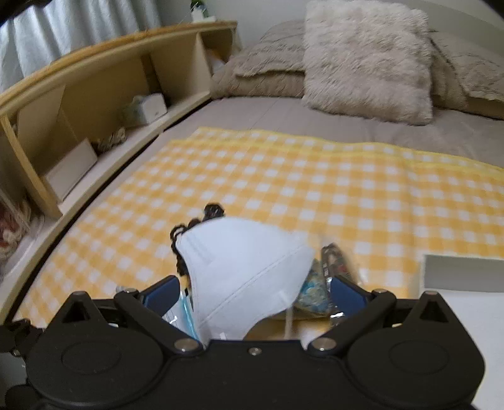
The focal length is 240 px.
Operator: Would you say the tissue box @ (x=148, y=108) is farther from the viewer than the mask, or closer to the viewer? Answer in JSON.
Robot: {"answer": "farther"}
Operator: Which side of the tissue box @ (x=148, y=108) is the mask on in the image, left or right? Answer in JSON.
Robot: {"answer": "right"}
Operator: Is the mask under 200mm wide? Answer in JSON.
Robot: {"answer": true}
